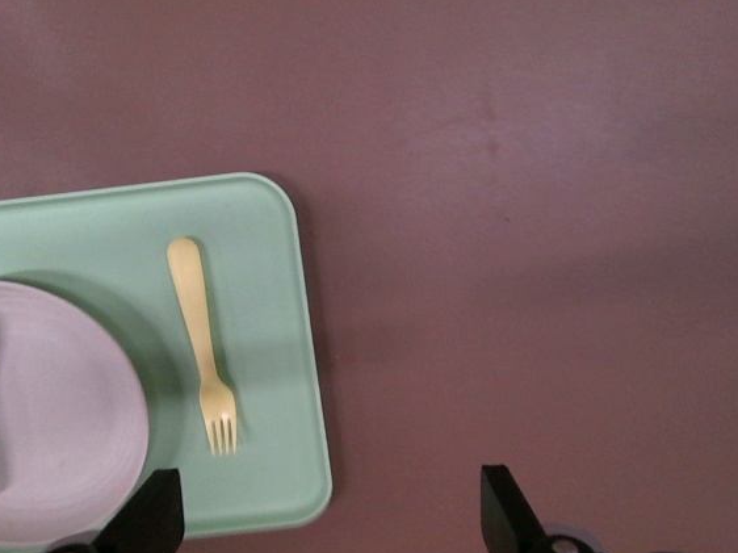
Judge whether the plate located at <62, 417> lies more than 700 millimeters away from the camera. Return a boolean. false
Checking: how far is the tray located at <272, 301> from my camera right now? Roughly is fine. 362 millimeters
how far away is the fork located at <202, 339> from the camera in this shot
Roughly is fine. 362 millimeters
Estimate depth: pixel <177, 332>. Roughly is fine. 364 millimeters
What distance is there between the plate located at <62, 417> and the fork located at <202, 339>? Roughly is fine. 123 millimeters
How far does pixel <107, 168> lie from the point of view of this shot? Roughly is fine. 344 millimeters
